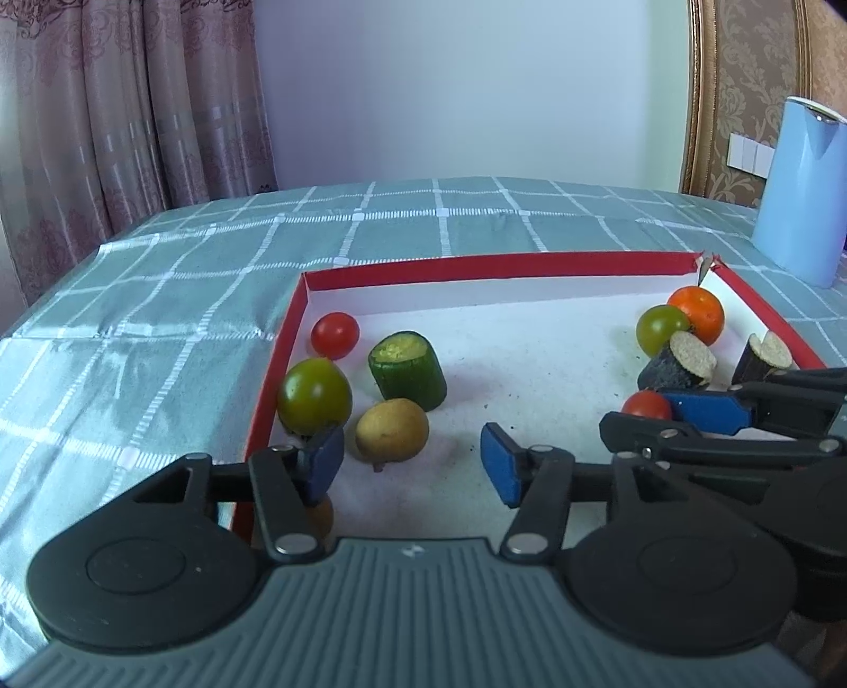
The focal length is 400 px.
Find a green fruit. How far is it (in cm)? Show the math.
Location: (316, 395)
Edge pixels: (277, 407), (349, 384)
Size in pixels = sqrt((349 - 277)^2 + (407 - 384)^2) = 76 px
Actual size: about 3.4 cm
Distance from the camera = focal length * actual size / size in pixels = 400 * 3.4 / 76 = 17.9 cm
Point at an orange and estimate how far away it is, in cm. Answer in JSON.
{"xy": [695, 302], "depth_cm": 20.6}
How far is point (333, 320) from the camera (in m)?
0.22
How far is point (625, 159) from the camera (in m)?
0.89
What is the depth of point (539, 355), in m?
0.22
